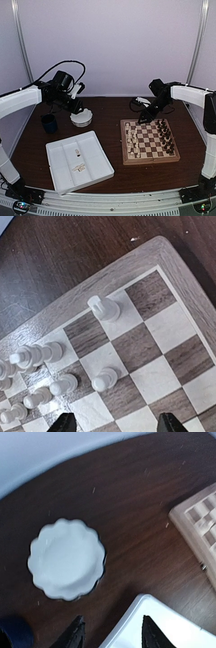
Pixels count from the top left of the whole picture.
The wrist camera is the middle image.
Does the extended centerline of the gripper come within 20 millimeters of the board at pixel (157, 379)? True or false?
Answer:
false
Looking down the gripper's axis, how far ahead of the tips is the board at pixel (157, 379), in millimetres?
Answer:
58 millimeters
